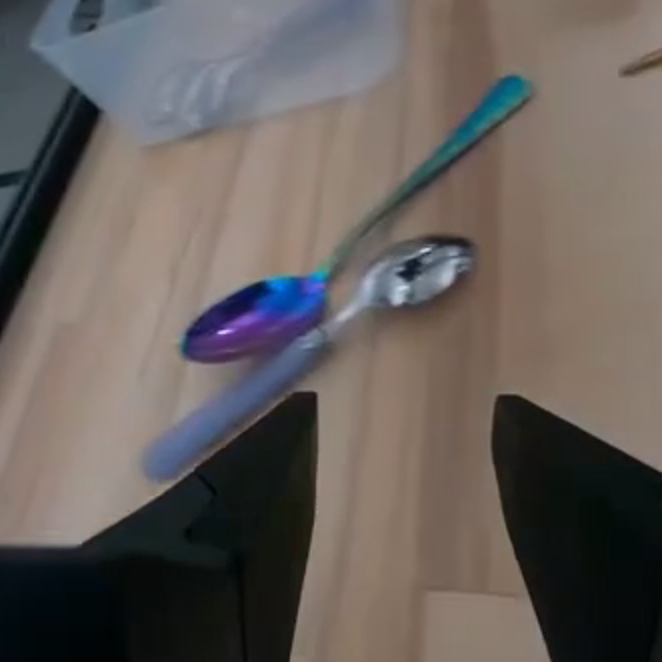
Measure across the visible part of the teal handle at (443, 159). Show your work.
True span: about 13.5 cm
Edge pixels: (329, 274), (525, 78)
Span in pixels = sqrt((525 - 329)^2 + (274 - 78)^2) = 277 px
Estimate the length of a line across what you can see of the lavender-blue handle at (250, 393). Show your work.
True span: about 9.2 cm
Edge pixels: (145, 473), (318, 342)
Span in pixels = sqrt((318 - 145)^2 + (473 - 342)^2) = 217 px
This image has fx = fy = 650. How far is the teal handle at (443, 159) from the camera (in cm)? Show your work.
Distance = focal length * true span / span in pixels = 650 * 13.5 / 277 = 31.7 cm
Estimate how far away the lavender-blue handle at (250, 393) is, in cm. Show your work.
Distance = focal length * true span / span in pixels = 650 * 9.2 / 217 = 27.6 cm
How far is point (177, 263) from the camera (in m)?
0.338
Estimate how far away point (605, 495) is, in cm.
7.0
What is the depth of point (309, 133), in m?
0.356
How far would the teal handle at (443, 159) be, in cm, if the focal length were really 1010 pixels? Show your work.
Distance = focal length * true span / span in pixels = 1010 * 13.5 / 277 = 49.2 cm
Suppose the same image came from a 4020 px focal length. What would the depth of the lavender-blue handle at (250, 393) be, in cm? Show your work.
Distance = focal length * true span / span in pixels = 4020 * 9.2 / 217 = 170.4 cm
